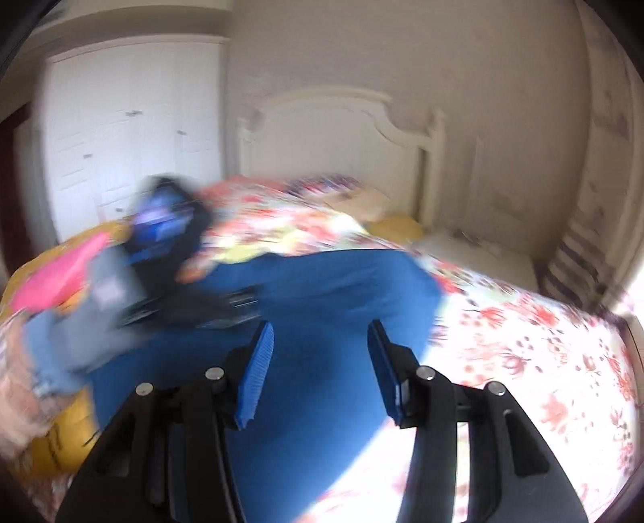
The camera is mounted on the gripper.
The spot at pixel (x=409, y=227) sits 41.9 inches from the camera.
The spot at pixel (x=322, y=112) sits 49.2 inches from the camera.
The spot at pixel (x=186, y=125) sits 67.2 inches from the camera.
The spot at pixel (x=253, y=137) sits 66.7 inches from the camera.
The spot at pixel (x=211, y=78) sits 64.7 inches from the camera.
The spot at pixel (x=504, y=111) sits 27.4 inches from the camera.
